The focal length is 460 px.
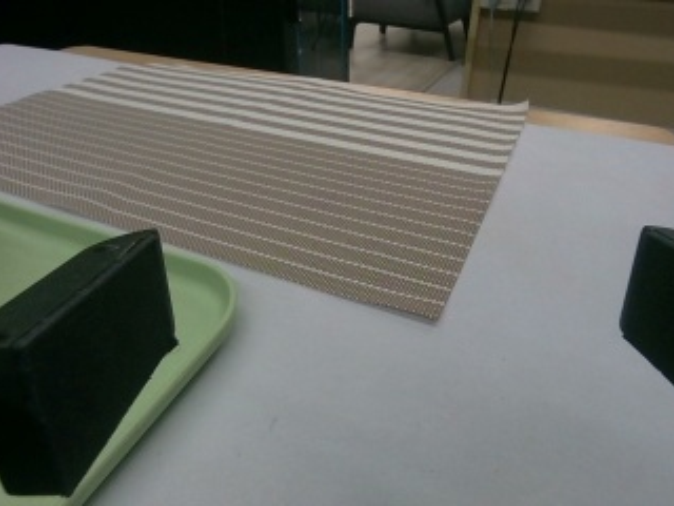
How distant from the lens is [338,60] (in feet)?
6.71

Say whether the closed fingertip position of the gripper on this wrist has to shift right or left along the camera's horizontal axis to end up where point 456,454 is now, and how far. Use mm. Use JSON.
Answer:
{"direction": "right", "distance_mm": 25}

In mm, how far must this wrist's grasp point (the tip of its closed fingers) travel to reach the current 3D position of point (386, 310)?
102

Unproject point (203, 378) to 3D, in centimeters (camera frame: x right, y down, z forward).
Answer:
(-5.3, 5.0, 18.5)

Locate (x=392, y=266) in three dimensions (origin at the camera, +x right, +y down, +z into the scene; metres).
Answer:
(0.029, 0.007, 0.236)

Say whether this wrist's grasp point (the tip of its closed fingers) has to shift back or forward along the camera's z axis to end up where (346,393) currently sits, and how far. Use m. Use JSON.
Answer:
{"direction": "forward", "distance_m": 0.065}

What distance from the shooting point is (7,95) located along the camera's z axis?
0.46m

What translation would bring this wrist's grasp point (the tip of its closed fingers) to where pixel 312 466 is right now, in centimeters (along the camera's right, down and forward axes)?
(-2.3, 6.5, 4.2)

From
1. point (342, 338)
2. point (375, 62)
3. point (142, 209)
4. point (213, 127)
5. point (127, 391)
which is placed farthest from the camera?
point (375, 62)

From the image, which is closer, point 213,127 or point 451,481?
point 451,481

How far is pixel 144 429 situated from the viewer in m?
0.16

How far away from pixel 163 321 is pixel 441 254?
18.1 cm

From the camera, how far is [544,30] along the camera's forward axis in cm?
130.5

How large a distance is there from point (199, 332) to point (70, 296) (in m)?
0.14

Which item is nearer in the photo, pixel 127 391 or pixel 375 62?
pixel 127 391

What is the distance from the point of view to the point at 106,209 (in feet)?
0.94

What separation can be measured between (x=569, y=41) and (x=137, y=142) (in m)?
1.35

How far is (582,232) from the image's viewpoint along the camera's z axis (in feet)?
0.84

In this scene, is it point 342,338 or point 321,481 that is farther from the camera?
point 342,338

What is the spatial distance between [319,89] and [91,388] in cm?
43.6

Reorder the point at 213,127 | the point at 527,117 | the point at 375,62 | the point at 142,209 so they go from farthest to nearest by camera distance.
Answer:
the point at 375,62 → the point at 527,117 → the point at 213,127 → the point at 142,209

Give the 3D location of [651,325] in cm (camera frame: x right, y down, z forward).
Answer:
(6.0, 1.4, 8.3)

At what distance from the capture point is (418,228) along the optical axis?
0.26 m

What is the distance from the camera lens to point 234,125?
1.277ft

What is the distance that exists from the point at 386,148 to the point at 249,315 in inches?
7.53

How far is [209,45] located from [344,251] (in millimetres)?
1360

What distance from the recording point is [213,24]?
4.456ft
